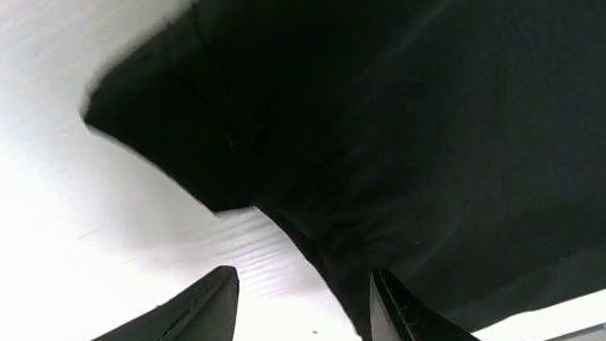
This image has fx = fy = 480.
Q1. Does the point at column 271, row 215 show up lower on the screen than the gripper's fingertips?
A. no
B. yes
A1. A. no

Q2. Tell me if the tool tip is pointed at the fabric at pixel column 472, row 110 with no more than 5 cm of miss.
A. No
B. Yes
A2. A. No

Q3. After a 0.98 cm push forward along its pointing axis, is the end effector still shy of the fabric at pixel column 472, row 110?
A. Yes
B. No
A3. A. Yes

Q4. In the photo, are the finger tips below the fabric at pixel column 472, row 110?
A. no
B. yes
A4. B. yes

